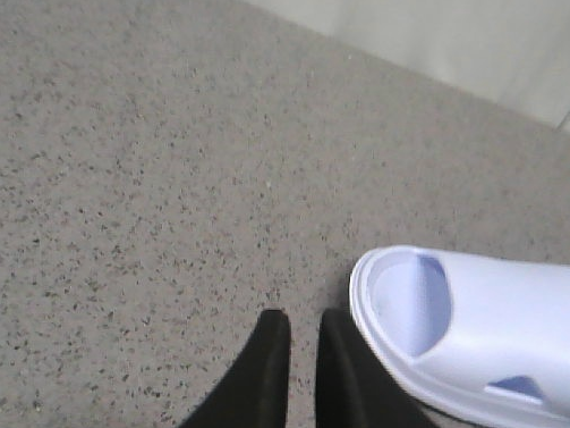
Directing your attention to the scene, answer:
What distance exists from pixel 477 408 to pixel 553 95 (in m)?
0.402

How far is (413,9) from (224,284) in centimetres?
36.3

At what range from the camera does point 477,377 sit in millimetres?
268

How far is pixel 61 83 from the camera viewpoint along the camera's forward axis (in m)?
0.364

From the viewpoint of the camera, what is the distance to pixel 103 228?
298 mm

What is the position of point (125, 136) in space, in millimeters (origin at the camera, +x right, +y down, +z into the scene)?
(-99, -48, 351)

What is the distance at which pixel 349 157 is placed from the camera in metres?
0.416

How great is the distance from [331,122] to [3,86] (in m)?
0.227

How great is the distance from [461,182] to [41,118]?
30.7 cm

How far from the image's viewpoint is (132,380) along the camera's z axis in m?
0.249

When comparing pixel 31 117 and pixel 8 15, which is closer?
pixel 31 117

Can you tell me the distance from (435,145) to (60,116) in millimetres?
293

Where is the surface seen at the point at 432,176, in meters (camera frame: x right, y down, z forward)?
(0.116, -0.030, 0.436)

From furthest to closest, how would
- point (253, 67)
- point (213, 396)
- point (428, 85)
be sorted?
point (428, 85) → point (253, 67) → point (213, 396)

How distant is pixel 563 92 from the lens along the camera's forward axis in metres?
0.559

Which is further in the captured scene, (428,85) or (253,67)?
(428,85)

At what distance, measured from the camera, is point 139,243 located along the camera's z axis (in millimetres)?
299

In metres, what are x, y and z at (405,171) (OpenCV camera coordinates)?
(0.093, -0.032, 0.427)

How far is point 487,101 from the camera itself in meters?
0.569

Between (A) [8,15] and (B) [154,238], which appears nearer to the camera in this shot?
(B) [154,238]

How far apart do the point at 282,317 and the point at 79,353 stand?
0.172 metres

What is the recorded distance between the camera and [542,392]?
10.55 inches

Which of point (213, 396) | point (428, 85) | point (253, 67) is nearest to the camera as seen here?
point (213, 396)
